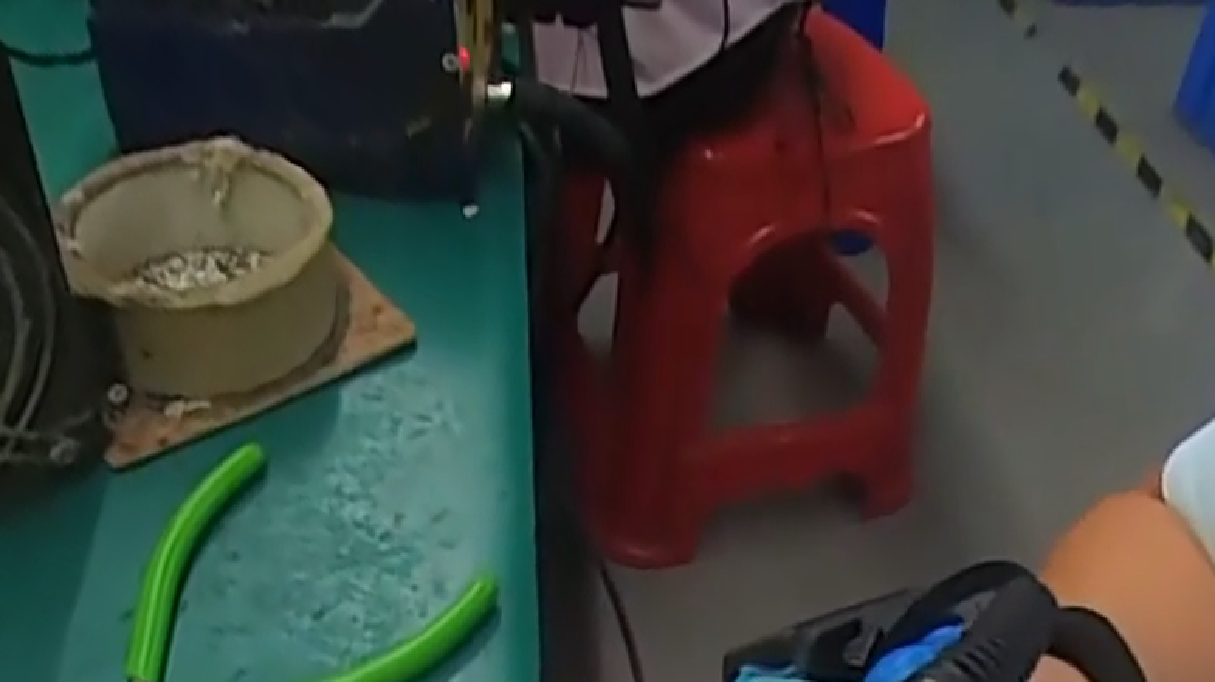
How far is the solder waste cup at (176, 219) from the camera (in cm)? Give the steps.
Endpoints: (63, 265), (335, 265)
Actual span: about 9.2 cm
Span in pixels = 335 - 63 = 272 px
Focal length: about 1200 px
Depth = focal length * actual span / span in pixels = 1200 * 9.2 / 272 = 40.6 cm
